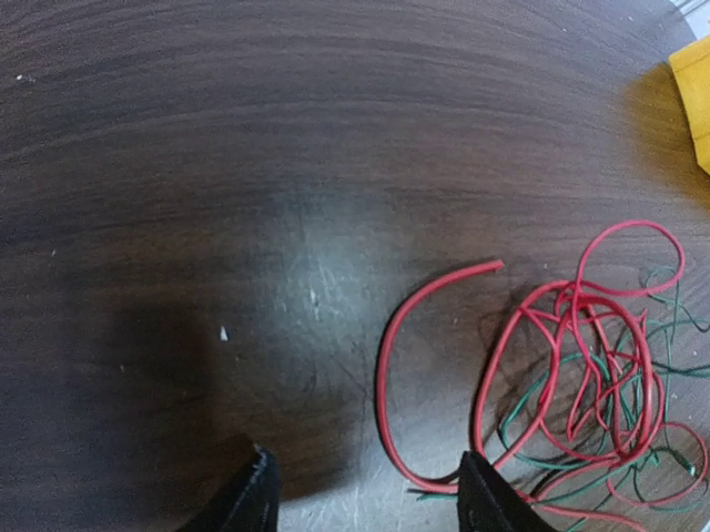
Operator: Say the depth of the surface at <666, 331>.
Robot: 19.4 cm
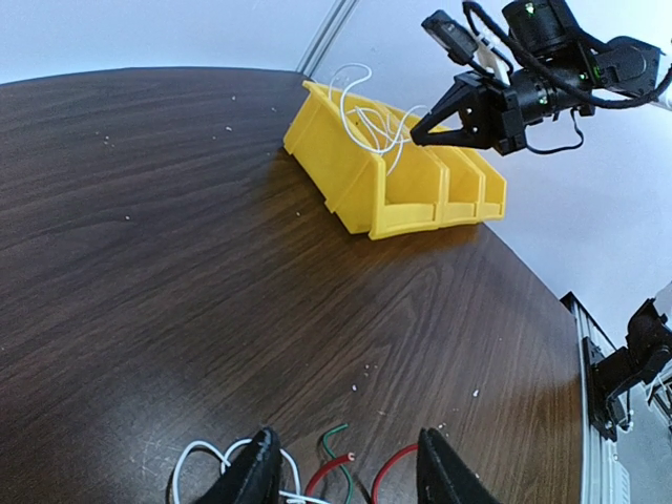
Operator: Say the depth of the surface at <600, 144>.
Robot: 47.4 cm
